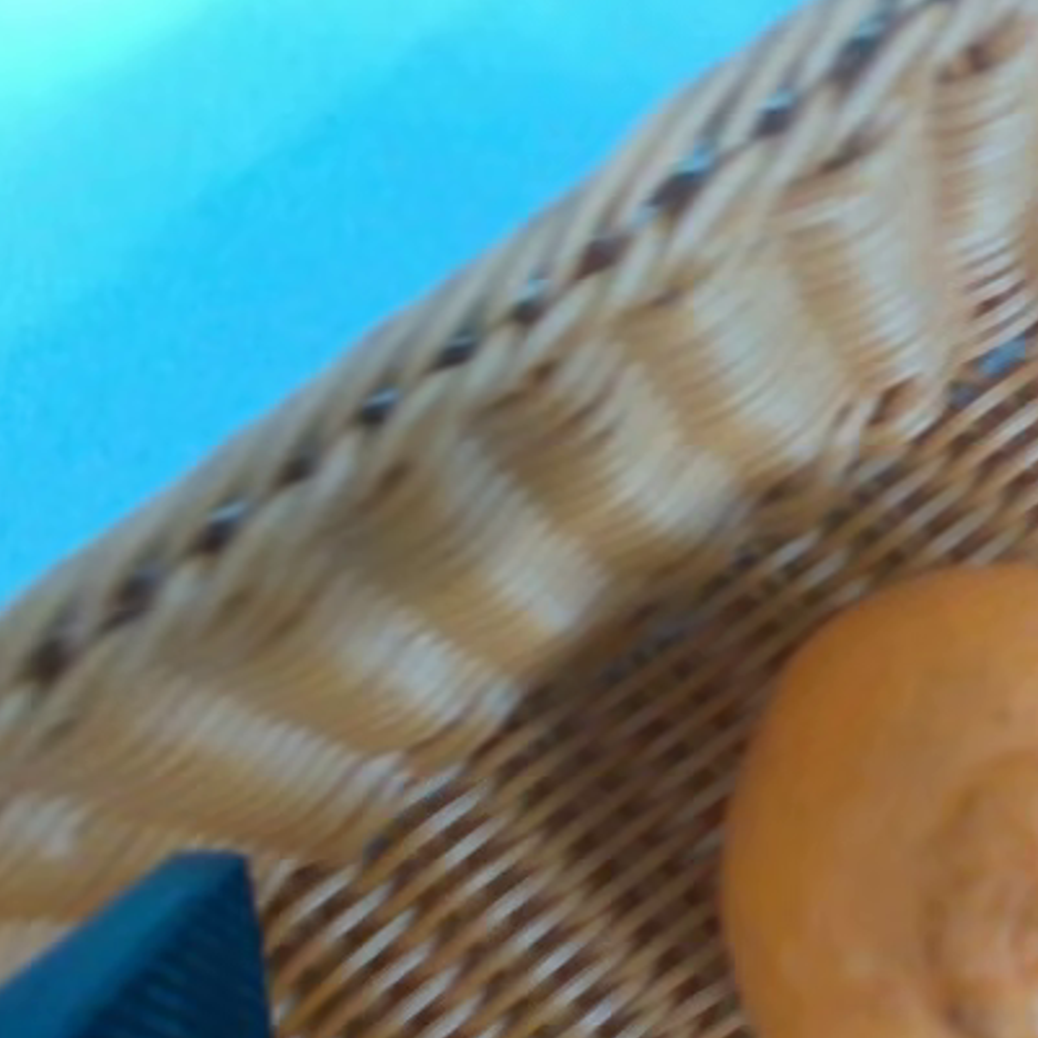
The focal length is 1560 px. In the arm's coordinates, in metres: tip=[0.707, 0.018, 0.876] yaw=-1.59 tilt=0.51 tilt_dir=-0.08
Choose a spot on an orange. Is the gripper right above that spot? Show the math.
Orange: at (1018, 855)
Going straight down, the gripper lands at: (713, 876)
Gap right in the picture: about 0.033 m
Gap up in the picture: about 0.005 m
Picture right, in the arm's axes = (cos(yaw), sin(yaw)) = (cos(-1.59), sin(-1.59)) = (-0.019, -1.000)
Picture up, in the arm's axes = (-sin(yaw), cos(yaw)) = (1.000, -0.019)
Move = gap right * picture right + gap up * picture up = 0.033 * (-0.019, -1.000) + 0.005 * (1.000, -0.019) = (0.004, -0.033) m
Target = tip + move = (0.707, 0.018) + (0.004, -0.033) = (0.711, -0.015) m
Length of the move = sqrt(0.004^2 + (-0.033)^2) = 0.033 m
Lined up (within 0.02 m)? 0.033 >= 0.02, so no
